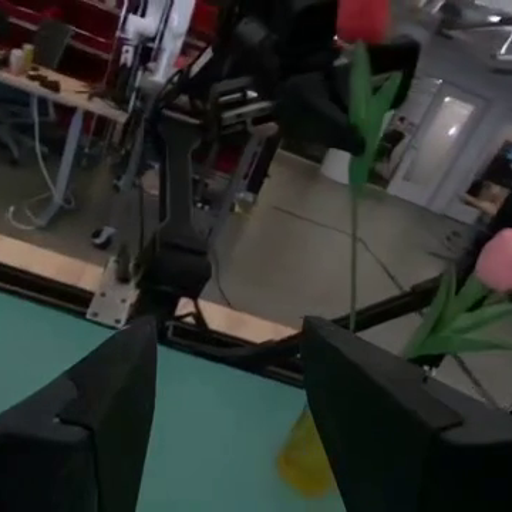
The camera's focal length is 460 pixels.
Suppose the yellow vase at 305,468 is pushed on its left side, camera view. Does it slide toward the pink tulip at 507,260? yes
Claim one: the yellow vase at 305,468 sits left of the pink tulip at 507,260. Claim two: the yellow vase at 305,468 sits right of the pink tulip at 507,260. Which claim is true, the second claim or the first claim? the first claim
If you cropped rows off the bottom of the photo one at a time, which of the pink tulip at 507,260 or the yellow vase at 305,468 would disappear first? the yellow vase
